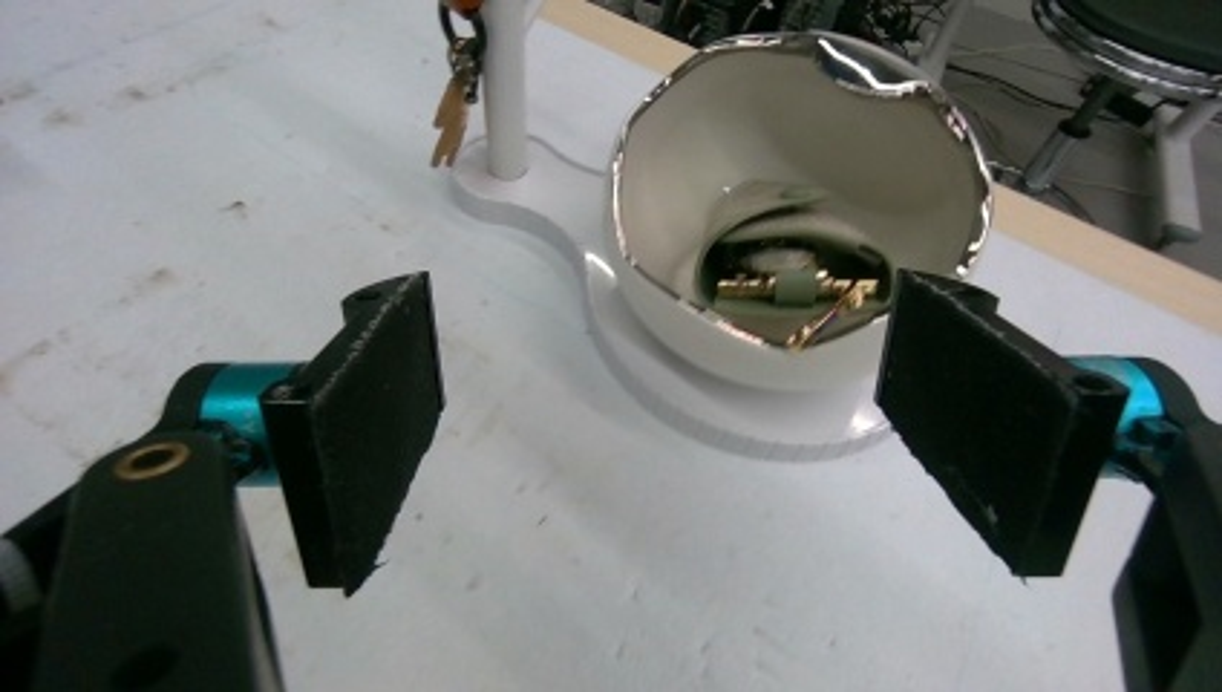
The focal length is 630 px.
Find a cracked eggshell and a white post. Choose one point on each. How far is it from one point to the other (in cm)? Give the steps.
Cracked eggshell: pixel (678, 203), depth ≈ 26.9 cm
White post: pixel (502, 87), depth ≈ 28.2 cm
Offset across the image ≈ 9.5 cm
Depth offset = 28.2 - 26.9 = 1.3 cm
Distance = √(offset across the image² + depth offset²) = √(9.5² + 1.3²) = 9.6 cm
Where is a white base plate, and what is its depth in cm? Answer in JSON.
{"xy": [747, 425], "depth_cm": 24.4}
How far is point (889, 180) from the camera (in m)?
0.24
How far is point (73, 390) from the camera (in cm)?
24.3
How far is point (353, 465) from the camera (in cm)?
7.8
